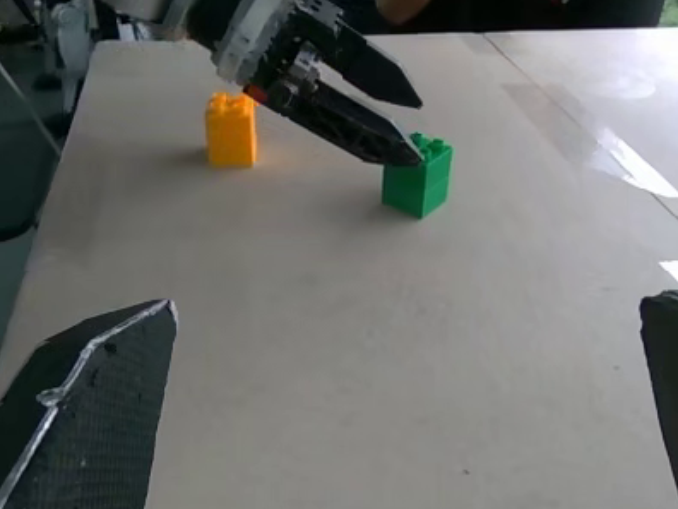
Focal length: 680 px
[INFO] closer: point 303,360 or point 625,276: Point 303,360
[INFO] lens-to-point 456,432 distance: 27.8 centimeters
[INFO] camera-to-point 290,492 distance: 25.5 centimeters
